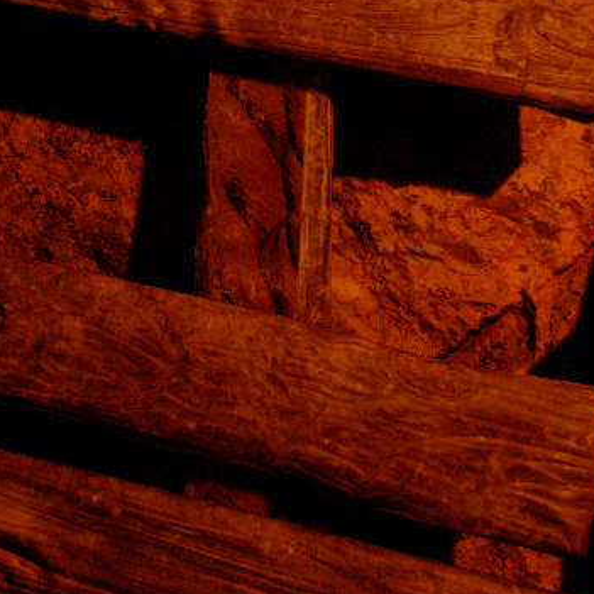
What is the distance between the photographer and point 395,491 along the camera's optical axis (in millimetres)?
884

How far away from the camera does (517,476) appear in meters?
0.90

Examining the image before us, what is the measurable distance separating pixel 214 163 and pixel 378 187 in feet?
1.30

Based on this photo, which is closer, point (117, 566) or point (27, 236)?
point (117, 566)

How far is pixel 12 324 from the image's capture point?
2.80 feet

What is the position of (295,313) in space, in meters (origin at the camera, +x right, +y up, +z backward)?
(-0.01, -0.02, -0.98)

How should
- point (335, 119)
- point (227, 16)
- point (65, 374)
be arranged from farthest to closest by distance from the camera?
point (335, 119) > point (227, 16) > point (65, 374)

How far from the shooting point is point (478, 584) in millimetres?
903

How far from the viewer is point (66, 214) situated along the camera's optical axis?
3.94ft

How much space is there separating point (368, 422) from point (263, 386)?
0.17m

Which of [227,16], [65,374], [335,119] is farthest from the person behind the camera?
[335,119]

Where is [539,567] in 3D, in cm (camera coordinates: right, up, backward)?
(45, -50, -118)

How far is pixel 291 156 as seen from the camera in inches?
39.0

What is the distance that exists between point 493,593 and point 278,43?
3.08 feet

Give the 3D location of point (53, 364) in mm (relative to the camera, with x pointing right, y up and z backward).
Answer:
(-394, -106, -856)

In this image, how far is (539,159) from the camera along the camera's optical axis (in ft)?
3.91

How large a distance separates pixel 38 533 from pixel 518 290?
3.31 ft

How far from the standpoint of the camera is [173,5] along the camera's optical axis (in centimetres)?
91

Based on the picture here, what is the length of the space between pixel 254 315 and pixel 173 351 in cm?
14

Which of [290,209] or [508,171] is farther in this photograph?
[508,171]

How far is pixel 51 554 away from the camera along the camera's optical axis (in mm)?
858

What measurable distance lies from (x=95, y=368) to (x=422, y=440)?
0.52 meters

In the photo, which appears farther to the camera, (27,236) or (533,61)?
(27,236)
